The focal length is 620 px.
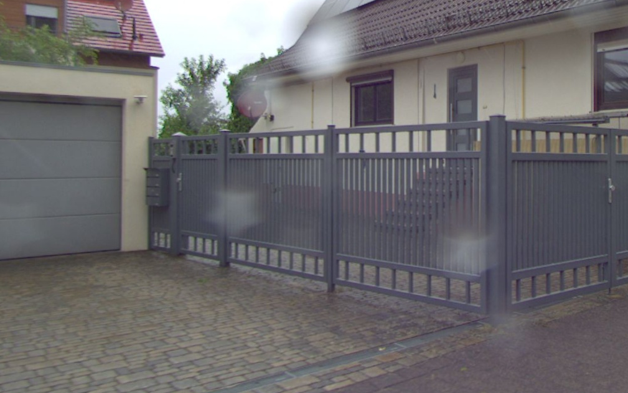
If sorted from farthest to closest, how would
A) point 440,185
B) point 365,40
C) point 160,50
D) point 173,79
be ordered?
point 160,50 > point 173,79 > point 365,40 > point 440,185

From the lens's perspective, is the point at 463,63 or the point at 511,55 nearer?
the point at 511,55

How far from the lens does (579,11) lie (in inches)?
343

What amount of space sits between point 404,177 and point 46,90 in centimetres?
563

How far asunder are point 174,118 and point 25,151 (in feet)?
38.8

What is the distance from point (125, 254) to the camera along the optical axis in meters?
9.41

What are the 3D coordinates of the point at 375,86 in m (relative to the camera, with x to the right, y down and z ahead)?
(1.69, -2.88, 16.58)

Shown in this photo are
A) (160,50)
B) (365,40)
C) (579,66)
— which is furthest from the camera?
(160,50)

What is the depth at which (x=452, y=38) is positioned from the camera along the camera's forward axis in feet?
36.7

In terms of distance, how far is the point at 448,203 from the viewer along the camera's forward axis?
5.48 m

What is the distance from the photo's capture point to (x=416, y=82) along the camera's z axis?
13227mm

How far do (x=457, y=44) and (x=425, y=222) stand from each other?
275 inches

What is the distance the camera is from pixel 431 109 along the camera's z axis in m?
12.9

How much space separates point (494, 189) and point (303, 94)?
1279cm

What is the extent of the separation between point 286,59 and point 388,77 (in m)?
4.91

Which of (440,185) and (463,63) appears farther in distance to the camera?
(463,63)

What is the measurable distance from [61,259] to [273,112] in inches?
431

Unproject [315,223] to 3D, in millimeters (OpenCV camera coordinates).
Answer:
(33, 286, 6957)

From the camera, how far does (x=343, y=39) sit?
16.2 meters

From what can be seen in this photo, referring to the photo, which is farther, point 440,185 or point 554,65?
point 554,65

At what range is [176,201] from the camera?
29.9 ft

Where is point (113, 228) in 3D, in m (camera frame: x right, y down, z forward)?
(-2.96, 0.44, 9.75)

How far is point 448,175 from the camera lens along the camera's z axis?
18.0ft
